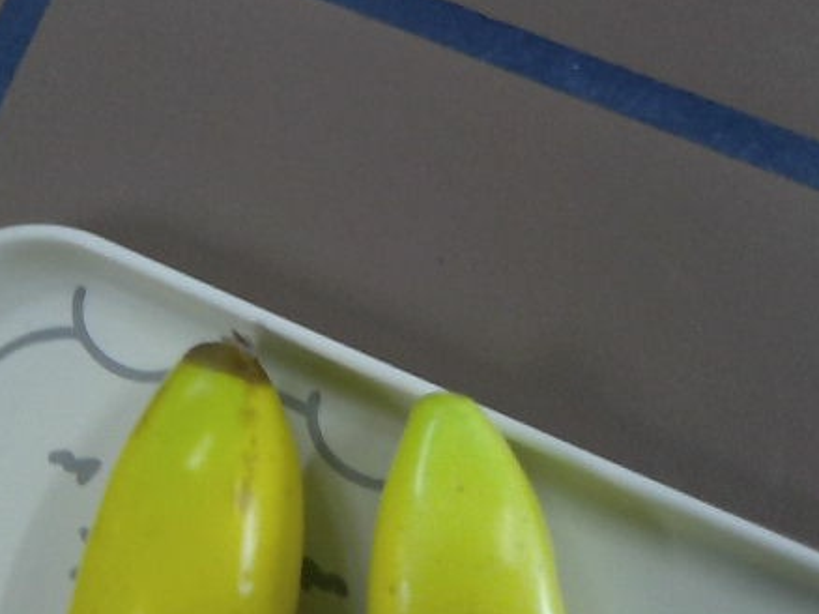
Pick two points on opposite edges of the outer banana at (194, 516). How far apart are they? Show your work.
True span ≈ 3.5 cm
Endpoints: (102, 505), (302, 530)
Apparent span = √((302 - 102)² + (530 - 505)²) = 202 px
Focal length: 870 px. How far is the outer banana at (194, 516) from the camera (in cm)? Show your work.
Distance from the camera = focal length · true span / apparent span = 870 · 3.5 / 202 = 15.1 cm
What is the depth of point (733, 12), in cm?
18.5
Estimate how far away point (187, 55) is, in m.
0.192
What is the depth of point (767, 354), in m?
0.175
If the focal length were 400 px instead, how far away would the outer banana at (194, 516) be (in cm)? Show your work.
Distance from the camera = focal length · true span / apparent span = 400 · 3.5 / 202 = 6.9 cm
